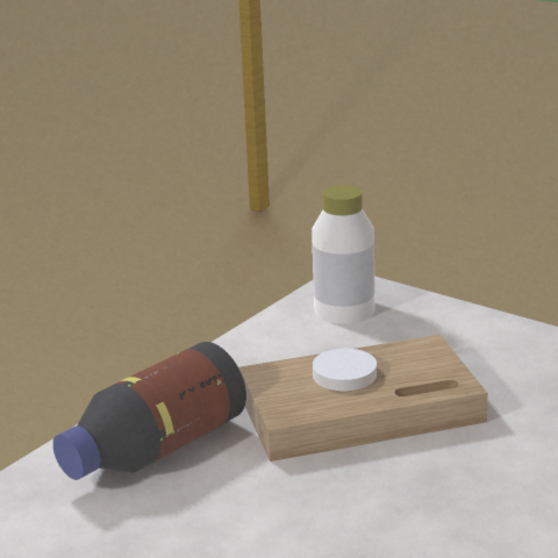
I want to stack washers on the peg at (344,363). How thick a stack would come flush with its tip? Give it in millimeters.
9
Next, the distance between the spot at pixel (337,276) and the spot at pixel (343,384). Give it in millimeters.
142
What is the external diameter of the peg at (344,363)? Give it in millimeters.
44
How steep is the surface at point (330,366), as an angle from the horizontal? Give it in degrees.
0
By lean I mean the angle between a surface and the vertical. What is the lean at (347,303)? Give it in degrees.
1
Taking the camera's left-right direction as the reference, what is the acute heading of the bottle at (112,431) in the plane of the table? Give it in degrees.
45
